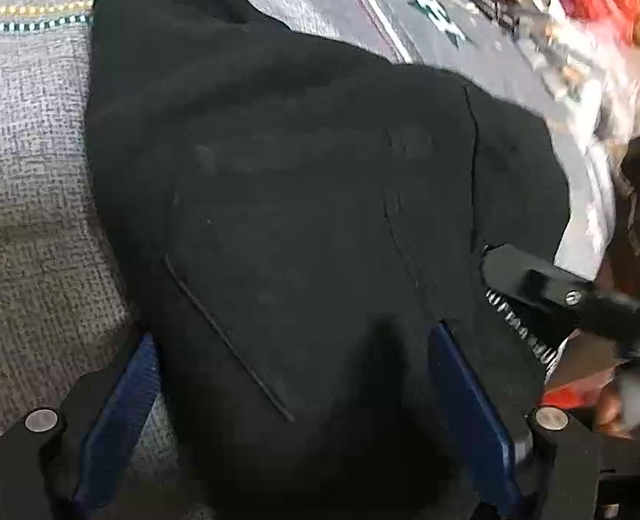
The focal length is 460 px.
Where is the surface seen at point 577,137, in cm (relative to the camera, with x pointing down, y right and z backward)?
(-17.2, 38.9, -59.6)

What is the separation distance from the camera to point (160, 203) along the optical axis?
0.116 m

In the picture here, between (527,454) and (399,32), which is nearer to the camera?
(527,454)

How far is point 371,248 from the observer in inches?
5.51

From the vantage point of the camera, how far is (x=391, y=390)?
12.3 cm

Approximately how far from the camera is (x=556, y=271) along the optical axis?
16.2 cm

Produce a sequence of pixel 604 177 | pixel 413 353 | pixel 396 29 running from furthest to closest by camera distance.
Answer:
pixel 604 177, pixel 396 29, pixel 413 353

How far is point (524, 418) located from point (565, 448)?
0.039ft

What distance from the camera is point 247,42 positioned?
0.460 feet

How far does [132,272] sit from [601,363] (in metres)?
0.597

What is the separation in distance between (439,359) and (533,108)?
0.476 m

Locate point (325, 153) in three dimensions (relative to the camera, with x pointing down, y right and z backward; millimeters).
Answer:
(-34, 2, -144)

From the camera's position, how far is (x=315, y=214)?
13.4cm

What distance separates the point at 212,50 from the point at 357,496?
14.0cm

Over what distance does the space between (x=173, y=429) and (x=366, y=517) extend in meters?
0.057

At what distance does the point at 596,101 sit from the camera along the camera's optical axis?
0.591m

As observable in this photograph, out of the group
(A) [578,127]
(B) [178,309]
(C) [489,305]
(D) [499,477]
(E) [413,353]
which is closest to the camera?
(D) [499,477]

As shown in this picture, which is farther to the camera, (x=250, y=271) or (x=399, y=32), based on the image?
(x=399, y=32)

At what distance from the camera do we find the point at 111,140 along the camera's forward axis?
0.122 metres

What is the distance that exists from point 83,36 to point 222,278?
0.364ft

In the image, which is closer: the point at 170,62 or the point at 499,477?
the point at 499,477

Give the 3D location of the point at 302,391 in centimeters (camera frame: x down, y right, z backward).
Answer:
(3.3, -0.4, -11.3)

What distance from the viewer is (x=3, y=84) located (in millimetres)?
114
